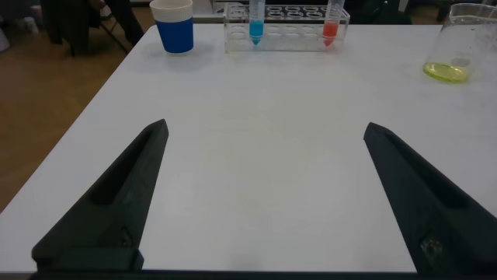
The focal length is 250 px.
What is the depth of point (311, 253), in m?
0.220
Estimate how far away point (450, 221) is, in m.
0.074
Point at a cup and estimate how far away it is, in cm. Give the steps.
Location: (172, 11)
Edge pixels: (158, 26), (192, 26)
Span in the image = 192 - 158 = 34 px
True span ~ 6.2 cm
Depth = focal length * true span / span in the image = 250 * 6.2 / 34 = 45.6 cm
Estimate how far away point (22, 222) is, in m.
0.240
